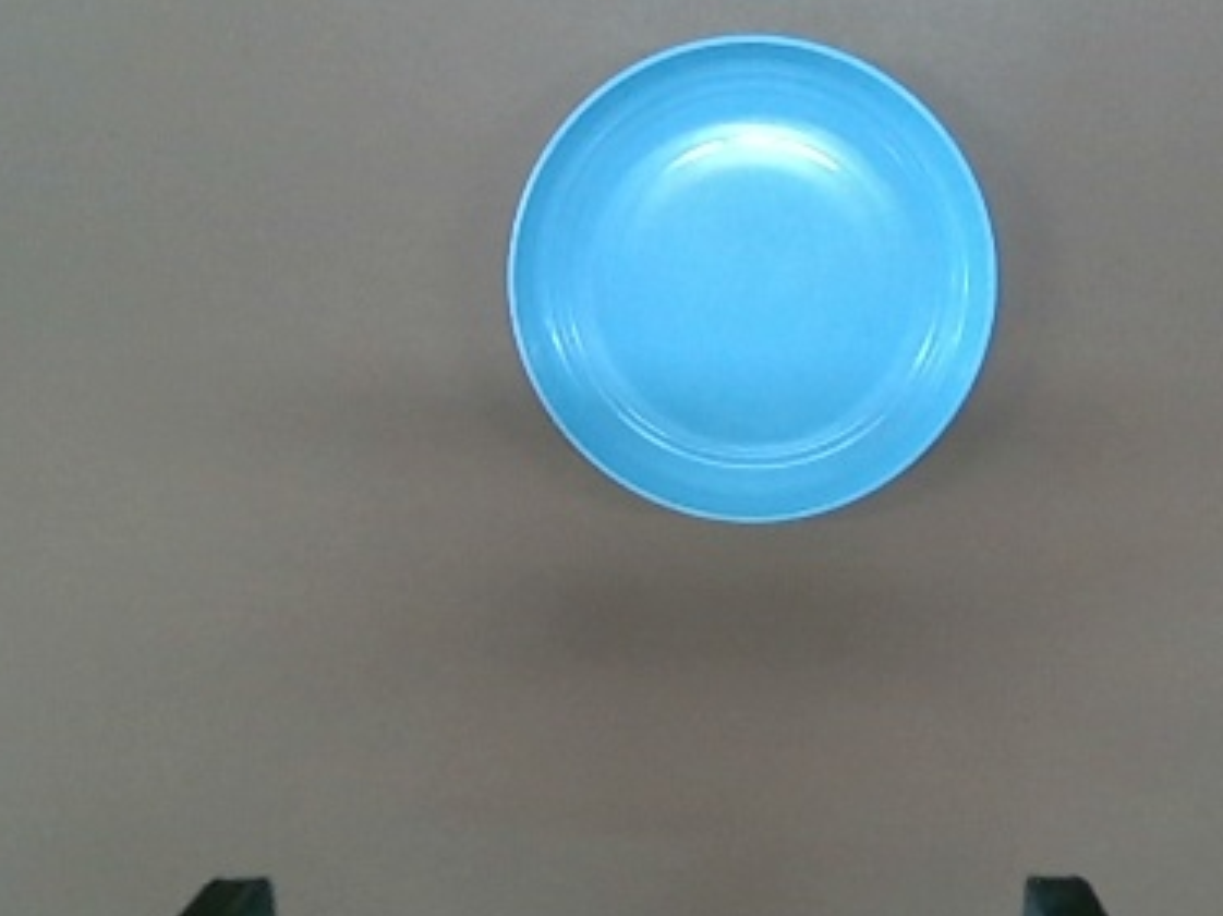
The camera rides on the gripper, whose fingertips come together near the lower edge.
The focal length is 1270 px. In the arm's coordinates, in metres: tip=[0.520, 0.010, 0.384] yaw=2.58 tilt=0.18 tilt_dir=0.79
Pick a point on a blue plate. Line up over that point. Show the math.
Blue plate: at (757, 273)
Going straight down, the gripper lands at: (744, 334)
Offset right in the image: about 0.006 m
Offset up in the image: about 0.026 m
Image right, in the arm's axes = (cos(yaw), sin(yaw)) = (cos(2.58), sin(2.58)) = (-0.846, 0.533)
Image up, in the arm's axes = (-sin(yaw), cos(yaw)) = (-0.533, -0.846)
Move = offset right * image right + offset up * image up = 0.006 * (-0.846, 0.533) + 0.026 * (-0.533, -0.846) = (-0.019, -0.019) m
New position = tip + move = (0.520, 0.010) + (-0.019, -0.019) = (0.501, -0.009) m
Length of the move = sqrt((-0.019)^2 + (-0.019)^2) = 0.027 m
Lined up before the move (within 0.02 m)? 0.027 >= 0.02, so no
